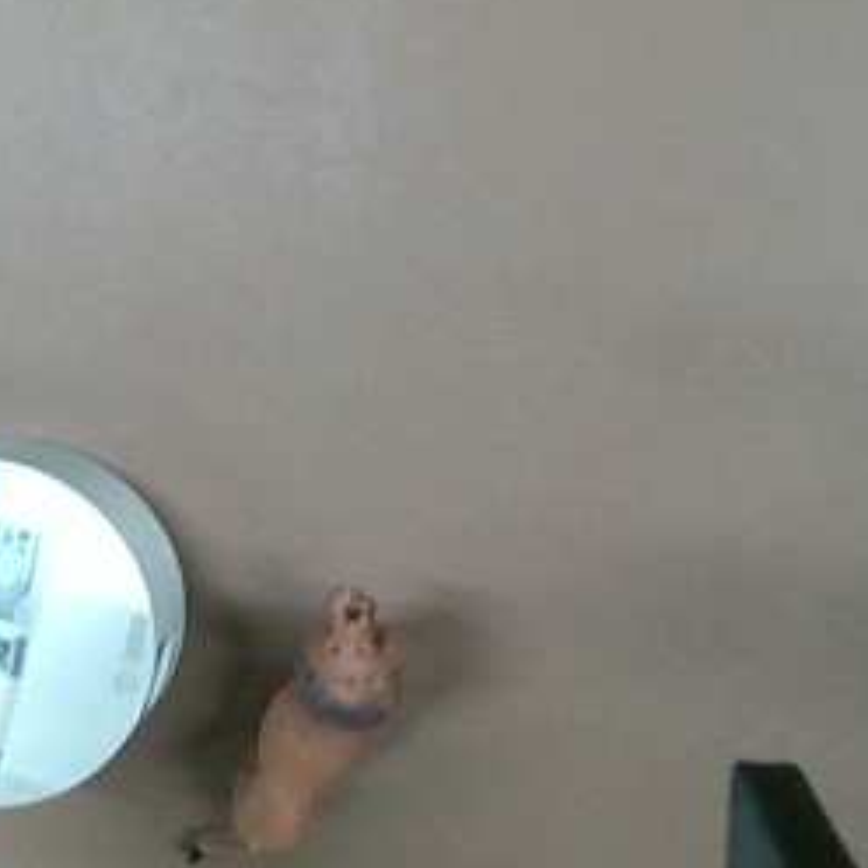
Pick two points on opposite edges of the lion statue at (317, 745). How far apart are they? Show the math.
Real size ≈ 3.3 cm
Edge pixels: (262, 713), (356, 768)
Size in the image = √((356 − 262)² + (768 − 713)²) = 109 px
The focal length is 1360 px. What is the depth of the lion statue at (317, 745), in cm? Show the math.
Distance = focal length × real size / size in the image = 1360 × 3.3 / 109 = 41.2 cm
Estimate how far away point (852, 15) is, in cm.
43.3
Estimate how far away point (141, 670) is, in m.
0.44
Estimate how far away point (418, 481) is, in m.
0.46
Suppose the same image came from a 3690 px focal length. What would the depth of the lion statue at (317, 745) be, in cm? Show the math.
Distance = focal length × real size / size in the image = 3690 × 3.3 / 109 = 111.7 cm
